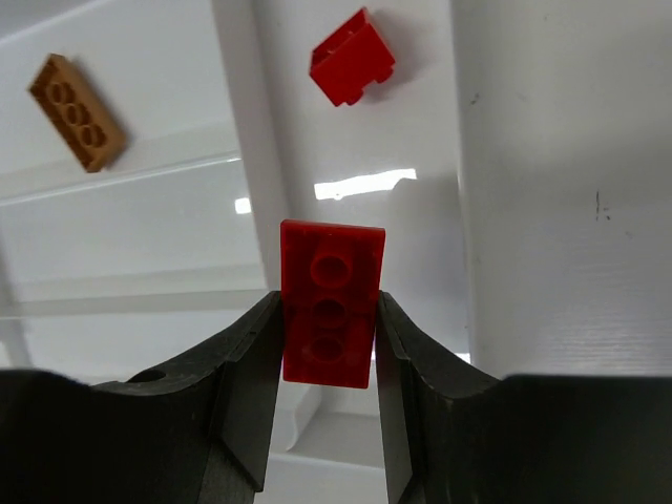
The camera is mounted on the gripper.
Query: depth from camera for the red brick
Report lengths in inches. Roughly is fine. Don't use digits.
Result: seven inches
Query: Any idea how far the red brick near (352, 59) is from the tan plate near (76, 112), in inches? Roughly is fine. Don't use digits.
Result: seven inches
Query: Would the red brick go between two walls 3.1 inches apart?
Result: yes
